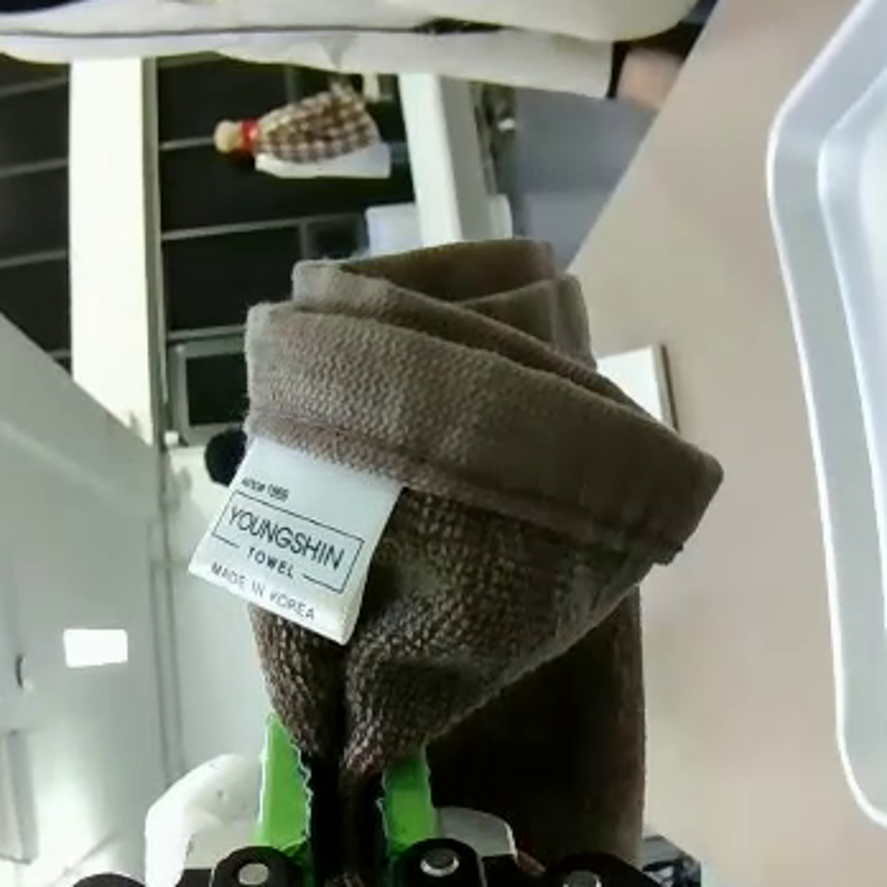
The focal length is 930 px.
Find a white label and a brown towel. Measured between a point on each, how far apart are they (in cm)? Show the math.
White label: at (291, 539), depth ≈ 11.7 cm
Brown towel: at (432, 368), depth ≈ 11.1 cm
Difference across the image ≈ 2.7 cm
Depth difference = 11.7 − 11.1 = 0.6 cm
Straight-line distance = √(difference across the image² + depth difference²) = √(2.7² + 0.6²) = 2.8 cm
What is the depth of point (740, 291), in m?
0.552
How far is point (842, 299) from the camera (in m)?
0.415
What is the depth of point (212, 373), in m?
5.374
